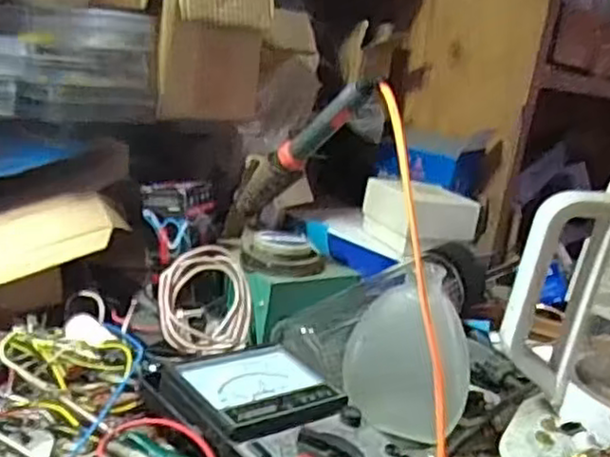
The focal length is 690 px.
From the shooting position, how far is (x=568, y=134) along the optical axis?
1.61m

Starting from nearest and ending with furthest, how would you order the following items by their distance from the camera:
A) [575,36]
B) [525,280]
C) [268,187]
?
[525,280]
[268,187]
[575,36]

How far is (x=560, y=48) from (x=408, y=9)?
0.25 m

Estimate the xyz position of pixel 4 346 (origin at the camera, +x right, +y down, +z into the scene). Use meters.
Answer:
(-0.240, 0.094, 0.545)

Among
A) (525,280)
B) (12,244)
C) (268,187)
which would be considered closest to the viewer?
(525,280)

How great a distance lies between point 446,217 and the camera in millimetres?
772

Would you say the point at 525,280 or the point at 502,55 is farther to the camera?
the point at 502,55

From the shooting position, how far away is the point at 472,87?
102.8 centimetres

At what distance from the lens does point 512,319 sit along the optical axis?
51.6 cm

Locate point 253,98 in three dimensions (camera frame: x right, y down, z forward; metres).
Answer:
(-0.055, -0.139, 0.737)

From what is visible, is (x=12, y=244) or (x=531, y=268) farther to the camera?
(x=12, y=244)

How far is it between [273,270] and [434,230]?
0.764 ft

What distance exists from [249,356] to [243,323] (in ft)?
0.30

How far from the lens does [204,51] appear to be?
2.176ft

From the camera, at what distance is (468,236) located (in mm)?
765

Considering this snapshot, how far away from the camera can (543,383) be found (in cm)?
52.7

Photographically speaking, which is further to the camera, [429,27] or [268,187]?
[429,27]

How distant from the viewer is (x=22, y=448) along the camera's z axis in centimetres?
44.9

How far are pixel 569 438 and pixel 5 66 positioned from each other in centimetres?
50.9

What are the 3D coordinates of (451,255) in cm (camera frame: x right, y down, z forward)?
(13.5, 2.5, 64.8)

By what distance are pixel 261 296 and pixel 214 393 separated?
0.16 meters

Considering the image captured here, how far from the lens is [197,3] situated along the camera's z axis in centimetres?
63.1

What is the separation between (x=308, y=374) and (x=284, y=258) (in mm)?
131
